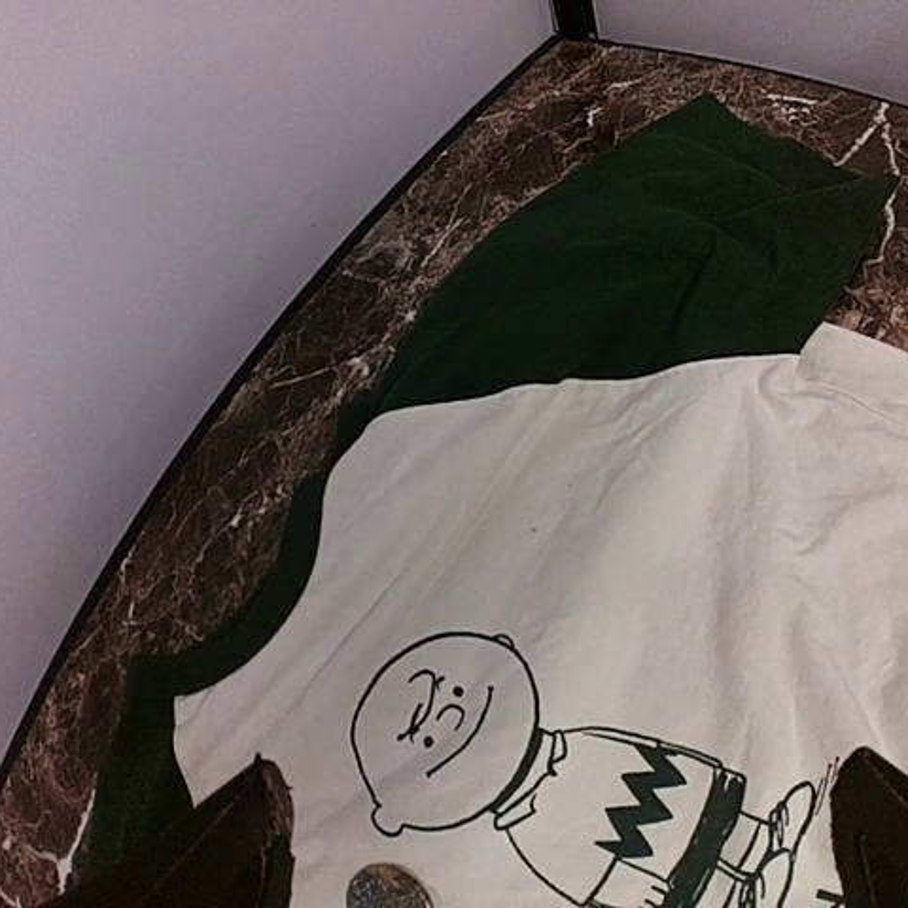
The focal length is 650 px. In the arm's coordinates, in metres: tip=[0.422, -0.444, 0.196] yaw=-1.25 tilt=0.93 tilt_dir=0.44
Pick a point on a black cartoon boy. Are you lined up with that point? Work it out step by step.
Black cartoon boy: at (623, 818)
Where the gripper would land if it went straight down: (634, 788)
Gap right in the picture ≈ -0.005 m
Gap up in the picture ≈ -0.012 m
Picture right, in the arm's axes = (cos(yaw), sin(yaw)) = (cos(-1.25), sin(-1.25)) = (0.315, -0.949)
Picture up, in the arm's axes = (-sin(yaw), cos(yaw)) = (0.949, 0.315)
Move = gap right · picture right + gap up · picture up = -0.005 · (0.315, -0.949) + (-0.012) · (0.949, 0.315) = (-0.013, 0.001) m
Target = tip + move = (0.422, -0.444) + (-0.013, 0.001) = (0.409, -0.443) m
Length of the move = √((-0.013)² + 0.001²) = 0.013 m
Lined up (within 0.02 m)? 0.013 < 0.02, so yes
